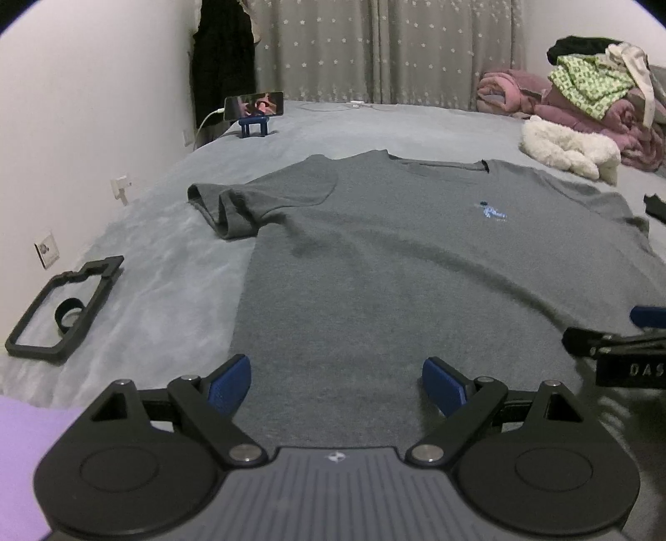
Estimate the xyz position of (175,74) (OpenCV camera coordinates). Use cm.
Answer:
(-103.8, -139.1, 145.7)

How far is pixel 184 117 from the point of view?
1.689 m

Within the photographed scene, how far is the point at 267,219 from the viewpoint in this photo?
25.9 centimetres

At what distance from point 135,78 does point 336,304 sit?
1.693 meters

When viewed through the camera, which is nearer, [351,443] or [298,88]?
[351,443]

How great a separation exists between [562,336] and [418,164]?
1.099ft

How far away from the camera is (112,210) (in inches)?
41.09

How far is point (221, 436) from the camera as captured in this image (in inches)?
2.52

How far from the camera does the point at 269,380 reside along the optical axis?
0.490ft

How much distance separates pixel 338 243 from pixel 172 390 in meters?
0.192

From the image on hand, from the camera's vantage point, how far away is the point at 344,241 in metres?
0.255

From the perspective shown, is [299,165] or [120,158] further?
[120,158]

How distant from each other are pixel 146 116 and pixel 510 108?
2.315 metres

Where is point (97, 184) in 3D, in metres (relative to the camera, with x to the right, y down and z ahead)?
(-0.960, -0.419, 0.924)

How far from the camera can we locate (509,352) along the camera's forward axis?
0.511 feet

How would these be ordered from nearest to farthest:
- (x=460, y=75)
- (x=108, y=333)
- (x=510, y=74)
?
(x=108, y=333), (x=510, y=74), (x=460, y=75)

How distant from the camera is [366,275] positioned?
21.9 centimetres
